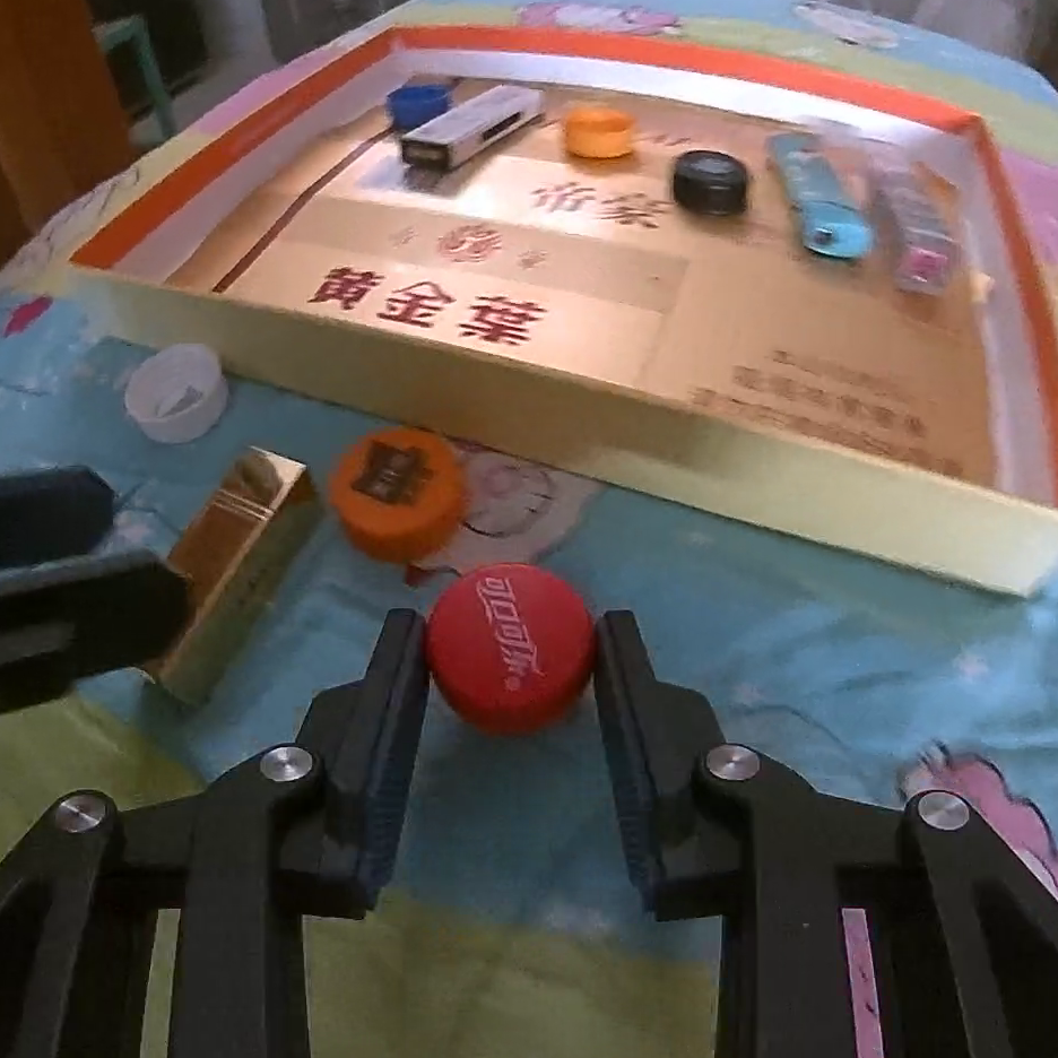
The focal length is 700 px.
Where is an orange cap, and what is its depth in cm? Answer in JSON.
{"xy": [397, 491], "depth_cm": 15.2}
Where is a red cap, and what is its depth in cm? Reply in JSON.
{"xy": [513, 662], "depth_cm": 11.2}
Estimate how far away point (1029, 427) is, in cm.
15.1
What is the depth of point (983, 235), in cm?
21.2
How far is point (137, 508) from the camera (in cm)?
16.9
